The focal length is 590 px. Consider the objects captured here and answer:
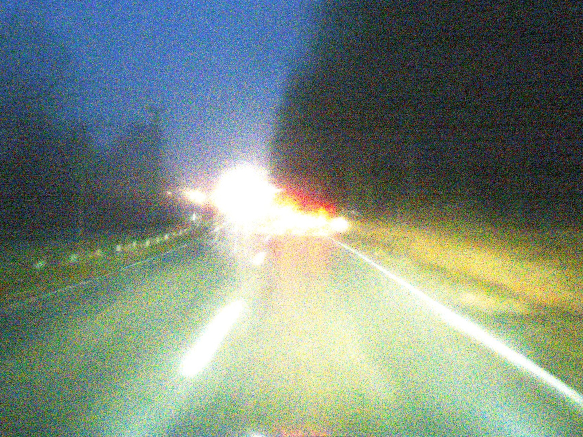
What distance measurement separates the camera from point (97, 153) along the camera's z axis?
677 inches

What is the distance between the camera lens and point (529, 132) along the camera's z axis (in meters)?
17.9

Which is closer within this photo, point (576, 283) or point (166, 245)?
point (576, 283)

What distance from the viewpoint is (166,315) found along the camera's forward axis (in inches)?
344

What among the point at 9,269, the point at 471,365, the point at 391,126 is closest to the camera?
the point at 471,365

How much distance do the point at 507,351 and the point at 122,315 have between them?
534 centimetres

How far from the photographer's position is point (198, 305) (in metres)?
9.65

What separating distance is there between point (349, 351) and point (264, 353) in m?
0.98

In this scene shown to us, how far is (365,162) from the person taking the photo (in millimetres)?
49952

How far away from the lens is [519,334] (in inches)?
291

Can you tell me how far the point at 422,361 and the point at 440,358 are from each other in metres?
0.43

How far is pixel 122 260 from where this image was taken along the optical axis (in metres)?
16.8

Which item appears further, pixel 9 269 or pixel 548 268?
pixel 9 269

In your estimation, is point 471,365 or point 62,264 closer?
point 471,365

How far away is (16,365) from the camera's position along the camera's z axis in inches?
235

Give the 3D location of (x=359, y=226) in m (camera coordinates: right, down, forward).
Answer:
(4.27, 0.50, 37.02)

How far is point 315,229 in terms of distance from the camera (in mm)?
30131

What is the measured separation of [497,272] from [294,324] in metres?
6.35

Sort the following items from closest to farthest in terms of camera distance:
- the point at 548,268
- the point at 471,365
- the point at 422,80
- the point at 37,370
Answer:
the point at 37,370
the point at 471,365
the point at 548,268
the point at 422,80

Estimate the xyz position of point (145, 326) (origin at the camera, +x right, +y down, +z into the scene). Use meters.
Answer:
(-1.97, 1.39, 8.04)

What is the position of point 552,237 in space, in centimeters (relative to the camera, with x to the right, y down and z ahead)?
(704, 49, 1562)

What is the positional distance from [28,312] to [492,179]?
1879cm

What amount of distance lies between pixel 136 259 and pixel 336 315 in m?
11.1
